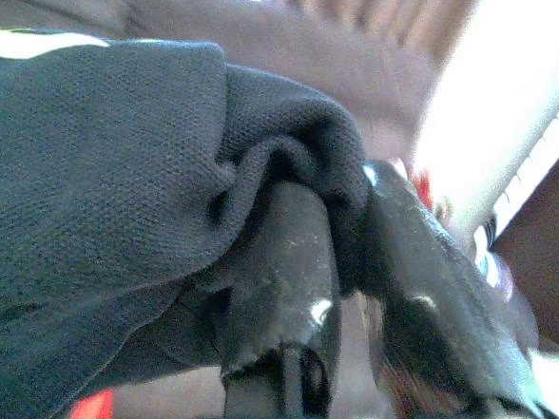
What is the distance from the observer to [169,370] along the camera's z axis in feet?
0.396

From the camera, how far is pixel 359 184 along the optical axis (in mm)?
76

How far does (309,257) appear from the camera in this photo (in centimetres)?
6.2

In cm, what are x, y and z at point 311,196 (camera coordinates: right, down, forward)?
(0.6, -0.3, 7.7)

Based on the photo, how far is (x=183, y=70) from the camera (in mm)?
79

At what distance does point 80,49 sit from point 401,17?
3.929ft

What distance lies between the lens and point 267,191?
3.14 inches

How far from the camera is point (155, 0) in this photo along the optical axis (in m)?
0.883

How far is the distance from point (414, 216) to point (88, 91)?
2.74 inches

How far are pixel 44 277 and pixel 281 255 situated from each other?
0.125 ft

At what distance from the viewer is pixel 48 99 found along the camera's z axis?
79mm

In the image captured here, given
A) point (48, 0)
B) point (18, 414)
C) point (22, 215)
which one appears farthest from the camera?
point (48, 0)

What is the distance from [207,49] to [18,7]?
102.5 cm

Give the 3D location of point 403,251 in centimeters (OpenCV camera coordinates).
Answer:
(2.0, 0.7, 6.2)

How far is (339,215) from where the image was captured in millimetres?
78

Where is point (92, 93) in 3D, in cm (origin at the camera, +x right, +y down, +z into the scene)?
(-3.9, -2.4, 7.9)

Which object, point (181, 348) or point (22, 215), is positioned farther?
point (181, 348)

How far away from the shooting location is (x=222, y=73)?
8.2 cm

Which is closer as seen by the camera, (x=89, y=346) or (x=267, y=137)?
(x=267, y=137)

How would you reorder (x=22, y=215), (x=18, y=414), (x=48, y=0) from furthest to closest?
(x=48, y=0)
(x=18, y=414)
(x=22, y=215)

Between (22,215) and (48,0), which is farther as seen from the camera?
(48,0)

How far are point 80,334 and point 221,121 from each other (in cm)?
6.6
